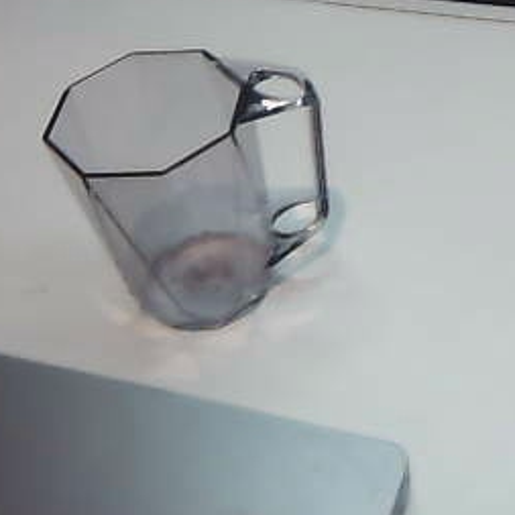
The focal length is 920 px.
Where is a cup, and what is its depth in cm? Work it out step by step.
Position in the image: (155, 133)
Endpoints: (143, 52), (273, 278)
Apparent span = √((273 - 143)² + (278 - 52)²) = 261 px
Physical span ≈ 11.4 cm
Depth = focal length · physical span / apparent span = 920 · 11.4 / 261 = 40.2 cm
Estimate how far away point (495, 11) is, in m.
0.558
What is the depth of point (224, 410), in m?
0.366
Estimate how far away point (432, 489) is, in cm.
35.7
